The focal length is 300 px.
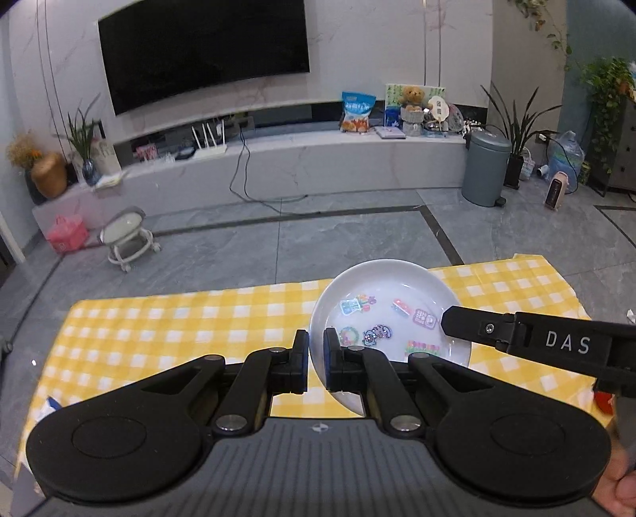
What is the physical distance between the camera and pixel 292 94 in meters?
1.41

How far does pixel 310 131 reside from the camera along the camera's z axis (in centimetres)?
154.6

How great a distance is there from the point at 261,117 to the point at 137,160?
33.44 inches

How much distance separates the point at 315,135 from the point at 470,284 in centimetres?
127.0

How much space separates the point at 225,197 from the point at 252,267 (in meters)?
0.57

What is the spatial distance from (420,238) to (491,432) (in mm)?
1252

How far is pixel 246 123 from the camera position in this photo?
58.37 inches

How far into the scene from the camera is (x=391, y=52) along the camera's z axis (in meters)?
1.26

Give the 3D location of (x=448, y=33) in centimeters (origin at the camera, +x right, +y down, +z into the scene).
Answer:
(71.9, -128.8, 115.8)

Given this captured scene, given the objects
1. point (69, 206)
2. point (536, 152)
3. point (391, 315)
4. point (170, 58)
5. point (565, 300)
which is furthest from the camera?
point (536, 152)

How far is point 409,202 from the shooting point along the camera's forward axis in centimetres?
145.8

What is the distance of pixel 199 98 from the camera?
135.6 centimetres

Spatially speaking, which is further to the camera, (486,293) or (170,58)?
(170,58)

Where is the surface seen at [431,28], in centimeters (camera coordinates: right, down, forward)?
(61.1, -128.8, 114.9)

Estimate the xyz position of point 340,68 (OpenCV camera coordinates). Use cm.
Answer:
(10.8, -103.7, 132.4)

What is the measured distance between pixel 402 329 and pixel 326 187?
1435mm

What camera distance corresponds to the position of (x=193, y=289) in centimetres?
107.5

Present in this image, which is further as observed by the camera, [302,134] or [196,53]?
[302,134]

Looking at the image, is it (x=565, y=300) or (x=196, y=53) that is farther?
(x=196, y=53)

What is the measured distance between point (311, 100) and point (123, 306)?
1.40m

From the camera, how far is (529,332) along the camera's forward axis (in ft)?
0.46

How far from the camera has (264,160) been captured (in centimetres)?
140.9

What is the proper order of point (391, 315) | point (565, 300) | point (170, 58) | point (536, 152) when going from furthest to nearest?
point (536, 152), point (170, 58), point (565, 300), point (391, 315)
